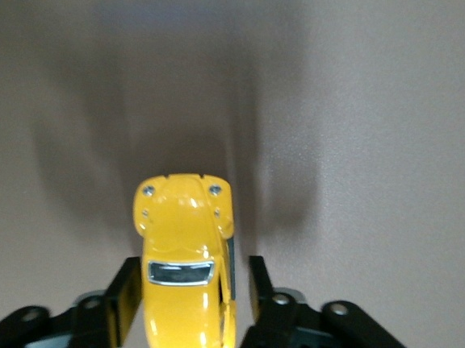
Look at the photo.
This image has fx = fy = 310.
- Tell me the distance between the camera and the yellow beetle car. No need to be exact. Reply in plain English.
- Close to 12 centimeters.
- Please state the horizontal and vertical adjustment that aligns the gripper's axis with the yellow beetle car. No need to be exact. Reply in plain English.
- Move the gripper 0 centimeters left and 4 centimeters up.
